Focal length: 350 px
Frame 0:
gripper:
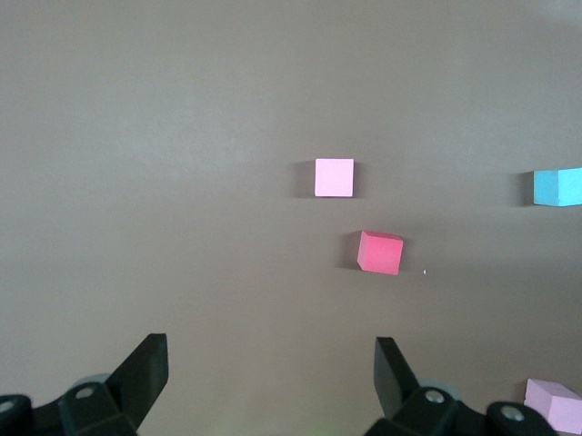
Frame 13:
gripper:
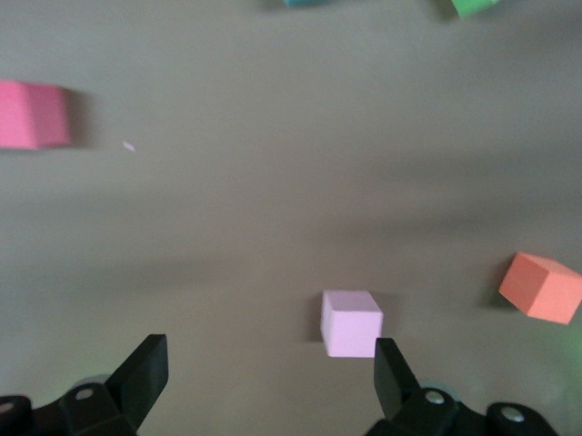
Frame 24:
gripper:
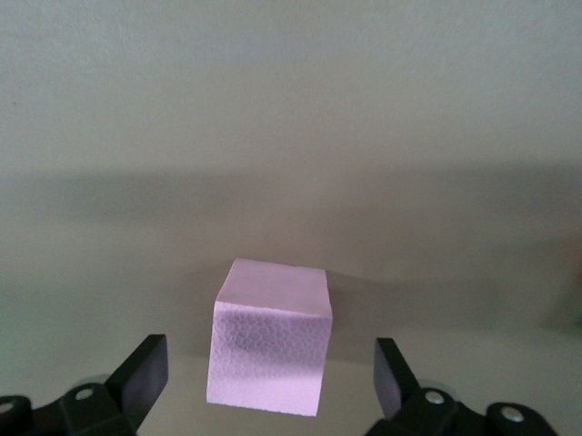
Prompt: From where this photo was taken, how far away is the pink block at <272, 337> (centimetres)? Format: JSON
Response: {"result_cm": 17}

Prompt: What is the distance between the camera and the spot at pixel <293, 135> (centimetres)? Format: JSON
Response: {"result_cm": 20}

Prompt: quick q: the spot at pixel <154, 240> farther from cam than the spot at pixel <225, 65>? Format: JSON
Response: {"result": true}

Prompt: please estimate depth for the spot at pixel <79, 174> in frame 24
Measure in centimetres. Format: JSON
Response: {"result_cm": 21}

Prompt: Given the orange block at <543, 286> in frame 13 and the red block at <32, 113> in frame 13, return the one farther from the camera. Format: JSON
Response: {"result": "orange block"}

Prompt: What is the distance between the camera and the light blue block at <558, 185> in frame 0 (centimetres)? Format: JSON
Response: {"result_cm": 56}

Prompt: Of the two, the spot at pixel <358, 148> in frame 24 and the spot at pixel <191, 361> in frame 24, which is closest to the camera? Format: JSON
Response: {"result": "spot at pixel <358, 148> in frame 24"}

